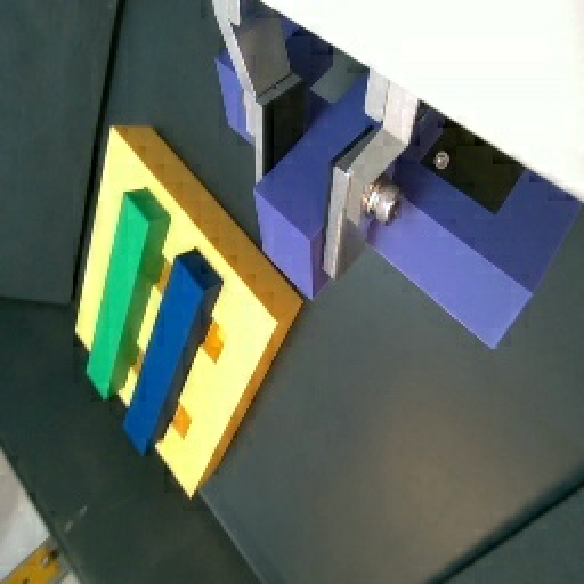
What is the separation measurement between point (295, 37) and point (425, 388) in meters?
0.236

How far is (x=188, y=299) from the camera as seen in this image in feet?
1.041

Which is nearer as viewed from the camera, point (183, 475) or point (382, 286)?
point (382, 286)

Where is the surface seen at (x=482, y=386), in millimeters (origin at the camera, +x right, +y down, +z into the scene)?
(160, 56, 288)

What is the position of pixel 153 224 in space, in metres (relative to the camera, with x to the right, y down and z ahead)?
(-0.121, -0.049, 0.330)

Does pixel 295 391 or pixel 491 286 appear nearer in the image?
pixel 491 286

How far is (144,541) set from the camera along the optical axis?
1.491 feet

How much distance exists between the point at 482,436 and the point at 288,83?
271mm

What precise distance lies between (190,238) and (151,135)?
0.116 m

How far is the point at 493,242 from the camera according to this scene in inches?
5.19

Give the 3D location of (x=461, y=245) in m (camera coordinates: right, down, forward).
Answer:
(0.067, -0.014, 0.134)

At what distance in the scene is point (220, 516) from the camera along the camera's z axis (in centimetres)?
49.4

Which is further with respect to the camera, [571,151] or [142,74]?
[142,74]

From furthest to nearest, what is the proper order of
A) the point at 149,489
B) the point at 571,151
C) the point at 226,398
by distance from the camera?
the point at 149,489
the point at 226,398
the point at 571,151

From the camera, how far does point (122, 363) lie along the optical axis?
41.4 centimetres

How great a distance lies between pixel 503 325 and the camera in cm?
13.2

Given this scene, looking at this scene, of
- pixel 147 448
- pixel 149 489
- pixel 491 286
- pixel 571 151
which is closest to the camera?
pixel 571 151

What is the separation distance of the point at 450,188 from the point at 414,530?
29.5 centimetres

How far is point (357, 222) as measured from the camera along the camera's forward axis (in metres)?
0.132

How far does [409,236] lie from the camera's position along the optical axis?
15.0 cm

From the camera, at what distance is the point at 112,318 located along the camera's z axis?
383 mm

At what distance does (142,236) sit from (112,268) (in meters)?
0.058

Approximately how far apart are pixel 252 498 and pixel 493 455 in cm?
28.4
